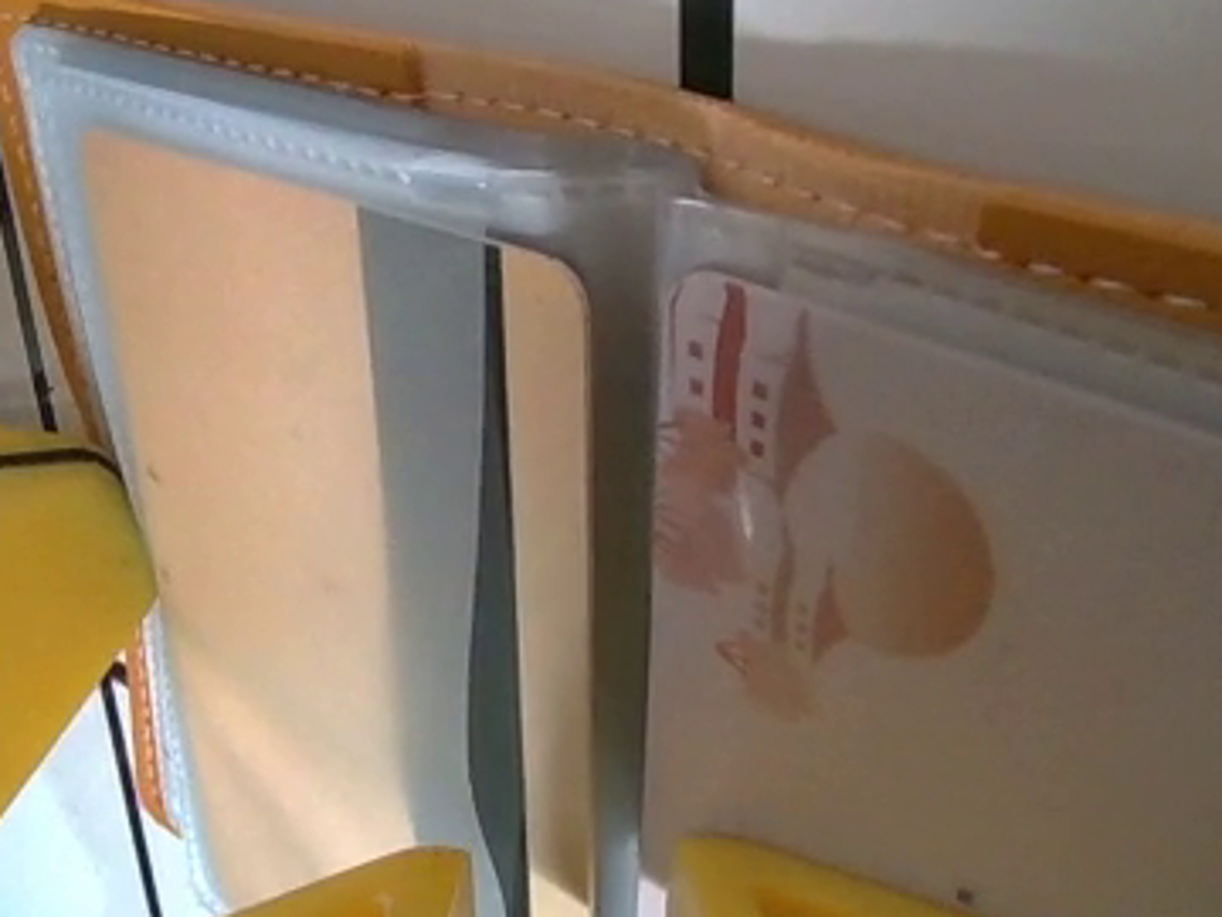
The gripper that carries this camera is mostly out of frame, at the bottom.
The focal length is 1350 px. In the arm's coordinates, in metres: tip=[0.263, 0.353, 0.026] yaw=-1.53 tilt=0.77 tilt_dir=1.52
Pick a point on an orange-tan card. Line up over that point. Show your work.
Orange-tan card: pixel (548, 609)
Going straight down, the gripper lands at: (606, 889)
Offset right in the image: about -0.004 m
Offset up in the image: about 0.022 m
Image right, in the arm's axes = (cos(yaw), sin(yaw)) = (cos(-1.53), sin(-1.53)) = (0.041, -0.999)
Image up, in the arm's axes = (-sin(yaw), cos(yaw)) = (0.999, 0.041)
Move = offset right * image right + offset up * image up = -0.004 * (0.041, -0.999) + 0.022 * (0.999, 0.041) = (0.022, 0.005) m
Goal = tip + move = (0.263, 0.353) + (0.022, 0.005) = (0.285, 0.358) m
Distance to move = sqrt(0.022^2 + 0.005^2) = 0.023 m
Already lined up (within 0.02 m)? 0.023 >= 0.02, so no
